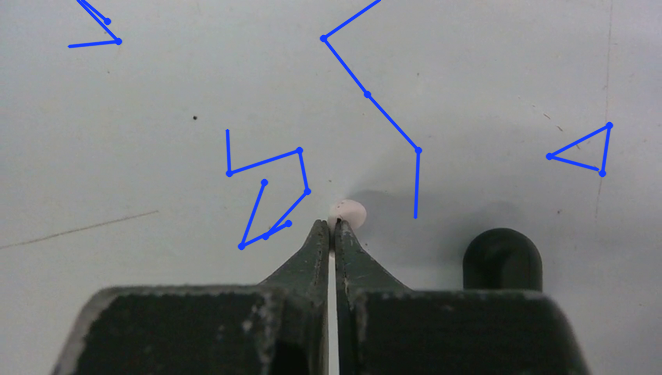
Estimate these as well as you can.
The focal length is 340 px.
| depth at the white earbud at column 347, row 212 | 0.162 meters |
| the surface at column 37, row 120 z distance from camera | 0.139 meters |
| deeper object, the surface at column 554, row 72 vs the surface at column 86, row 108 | the surface at column 554, row 72 |
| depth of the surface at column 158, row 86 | 0.147 meters |
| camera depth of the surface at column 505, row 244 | 0.163 meters |
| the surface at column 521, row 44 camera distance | 0.182 meters |
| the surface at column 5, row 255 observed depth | 0.139 meters |
